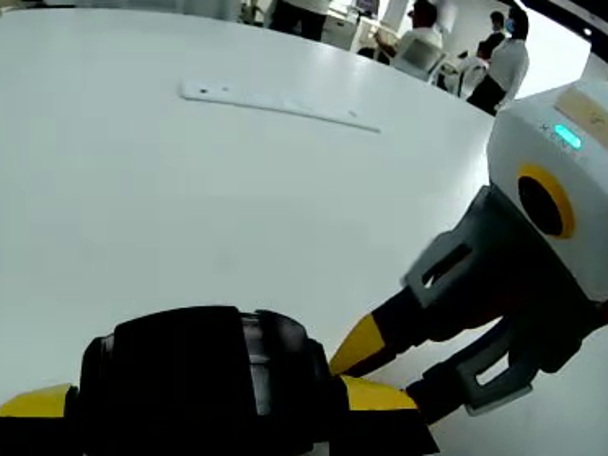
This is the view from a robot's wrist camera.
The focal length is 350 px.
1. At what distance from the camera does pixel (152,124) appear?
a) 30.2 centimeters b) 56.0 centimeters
a
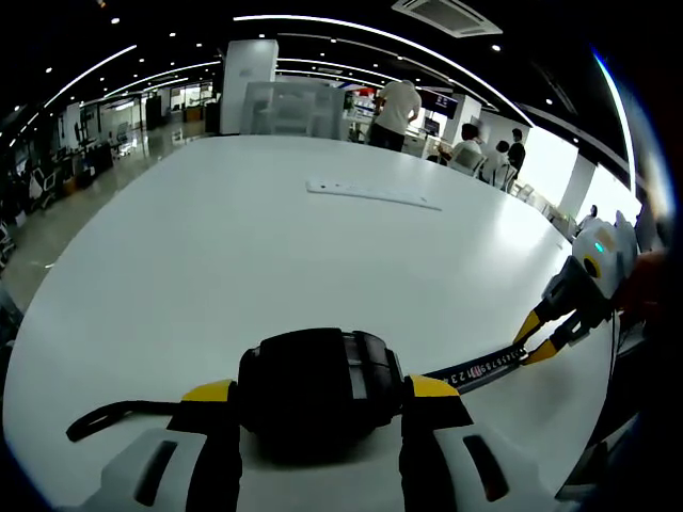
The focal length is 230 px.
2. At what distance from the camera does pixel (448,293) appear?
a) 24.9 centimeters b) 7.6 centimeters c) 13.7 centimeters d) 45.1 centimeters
a
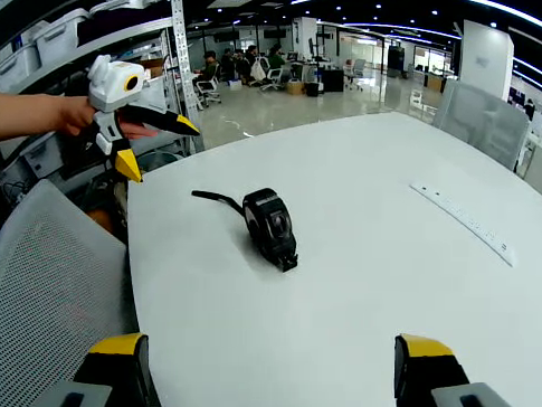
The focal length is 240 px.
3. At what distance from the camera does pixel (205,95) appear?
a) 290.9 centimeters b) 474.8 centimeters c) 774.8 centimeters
b
